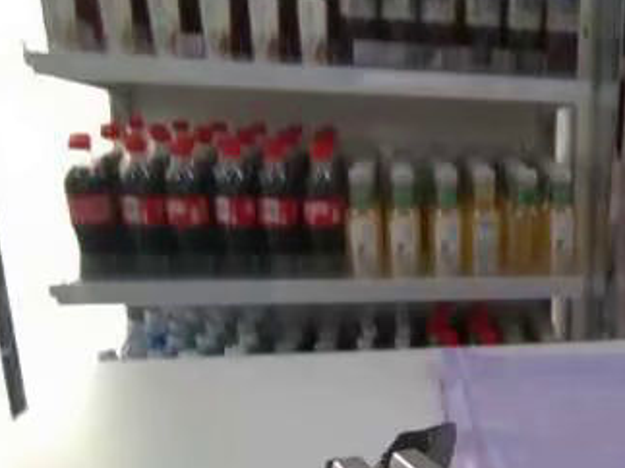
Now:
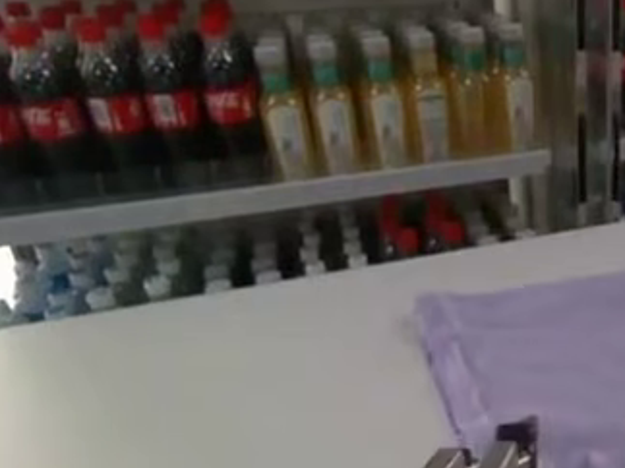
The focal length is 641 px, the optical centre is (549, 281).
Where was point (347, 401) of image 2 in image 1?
[359, 432]
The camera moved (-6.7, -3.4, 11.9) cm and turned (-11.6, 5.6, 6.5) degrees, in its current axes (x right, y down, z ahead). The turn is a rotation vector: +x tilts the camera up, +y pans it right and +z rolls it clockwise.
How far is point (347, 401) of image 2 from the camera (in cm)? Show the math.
Same point in image 1: (359, 432)
Lens distortion: small
Without the rotation = (359, 432) rotated by (11.6, -5.6, -6.5) degrees = (307, 326)
Parallax in y = 326 - 401 = -75 px
Pixels from centre = 326 - 281 = 45 px
Depth = (focal length * move down - pixels from centre * move ahead) / parallax = (641 * (-3.4) - 45 * 11.9) / (-75) = (-2179.4 - 535.5) / (-75) = -2714.9 / (-75) = 36.2 cm
